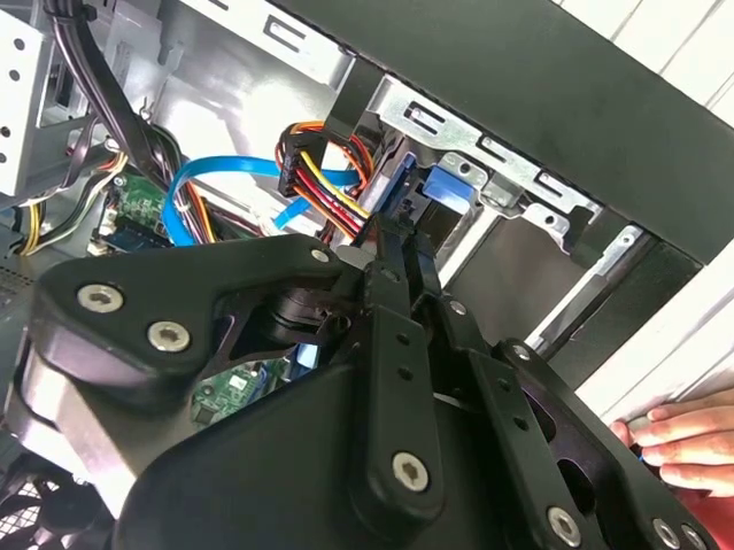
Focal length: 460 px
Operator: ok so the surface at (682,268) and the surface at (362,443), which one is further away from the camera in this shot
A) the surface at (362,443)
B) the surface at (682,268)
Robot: B)
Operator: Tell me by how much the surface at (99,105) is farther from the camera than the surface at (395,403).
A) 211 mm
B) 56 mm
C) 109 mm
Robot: C)
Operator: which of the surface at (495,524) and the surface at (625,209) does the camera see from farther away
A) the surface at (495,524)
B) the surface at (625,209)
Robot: B)
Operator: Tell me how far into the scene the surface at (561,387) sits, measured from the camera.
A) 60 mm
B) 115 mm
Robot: B)
